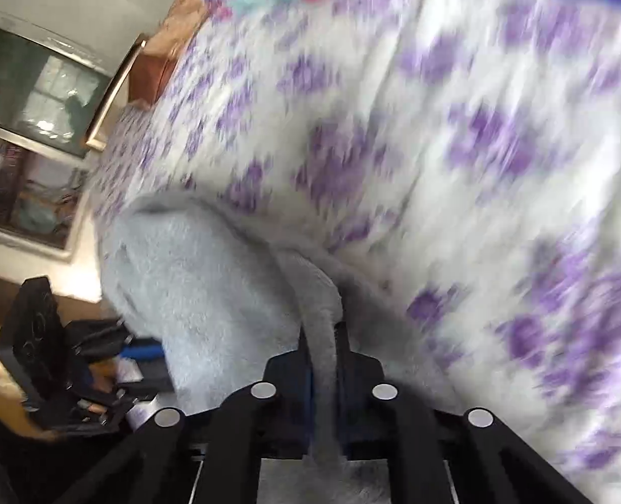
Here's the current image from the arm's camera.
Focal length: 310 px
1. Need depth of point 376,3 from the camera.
approximately 19.1 cm
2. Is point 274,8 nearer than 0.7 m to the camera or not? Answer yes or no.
yes
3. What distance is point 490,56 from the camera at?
approximately 12.9 cm
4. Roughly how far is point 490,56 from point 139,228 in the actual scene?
approximately 25.4 cm
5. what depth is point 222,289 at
approximately 16.1 cm
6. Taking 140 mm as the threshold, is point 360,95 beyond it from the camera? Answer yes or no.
yes
